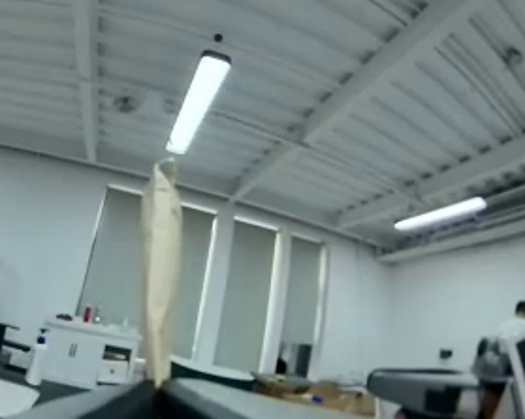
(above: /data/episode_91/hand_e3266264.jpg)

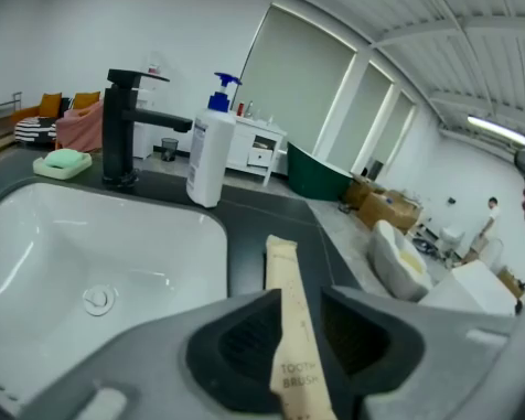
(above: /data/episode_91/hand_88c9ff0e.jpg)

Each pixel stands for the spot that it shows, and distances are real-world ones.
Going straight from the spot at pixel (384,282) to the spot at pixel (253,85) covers 288cm.
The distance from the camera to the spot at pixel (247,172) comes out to 249cm.
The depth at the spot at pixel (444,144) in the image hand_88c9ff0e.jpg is 248cm.
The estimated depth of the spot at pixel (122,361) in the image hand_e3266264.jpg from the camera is 221cm.
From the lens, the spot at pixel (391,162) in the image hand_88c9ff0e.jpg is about 282cm away.
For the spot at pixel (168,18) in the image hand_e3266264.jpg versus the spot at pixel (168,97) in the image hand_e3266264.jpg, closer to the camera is the spot at pixel (168,18) in the image hand_e3266264.jpg.
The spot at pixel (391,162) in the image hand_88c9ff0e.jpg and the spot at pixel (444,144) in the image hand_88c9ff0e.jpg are 184cm apart.
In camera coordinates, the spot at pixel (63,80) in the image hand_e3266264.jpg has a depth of 197cm.
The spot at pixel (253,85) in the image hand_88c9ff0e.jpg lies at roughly 205cm from the camera.
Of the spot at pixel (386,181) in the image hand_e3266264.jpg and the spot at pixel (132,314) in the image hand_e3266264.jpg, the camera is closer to the spot at pixel (132,314) in the image hand_e3266264.jpg.
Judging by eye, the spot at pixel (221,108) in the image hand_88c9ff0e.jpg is 22cm from the camera.
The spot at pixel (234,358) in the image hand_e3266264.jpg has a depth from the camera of 338cm.
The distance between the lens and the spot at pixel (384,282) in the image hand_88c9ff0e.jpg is 119cm.
